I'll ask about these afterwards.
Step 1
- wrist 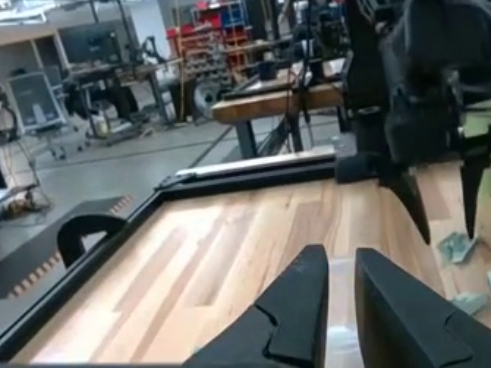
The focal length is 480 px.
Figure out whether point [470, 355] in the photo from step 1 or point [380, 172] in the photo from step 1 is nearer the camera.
point [470, 355] in the photo from step 1
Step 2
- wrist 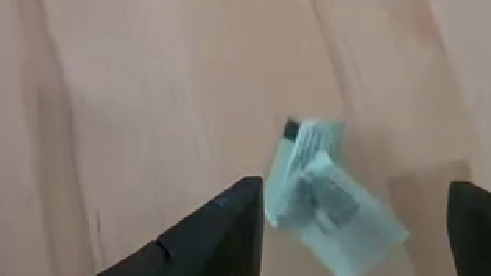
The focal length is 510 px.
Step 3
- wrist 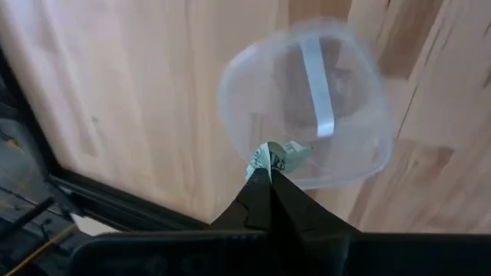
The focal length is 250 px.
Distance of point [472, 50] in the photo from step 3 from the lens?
5.4 inches
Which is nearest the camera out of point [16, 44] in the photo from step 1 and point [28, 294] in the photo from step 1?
point [28, 294] in the photo from step 1
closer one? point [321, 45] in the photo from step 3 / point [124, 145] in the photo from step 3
point [321, 45] in the photo from step 3
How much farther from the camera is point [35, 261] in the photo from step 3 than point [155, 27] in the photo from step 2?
96.3 inches
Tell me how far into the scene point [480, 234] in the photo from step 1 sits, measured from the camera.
18.8 inches
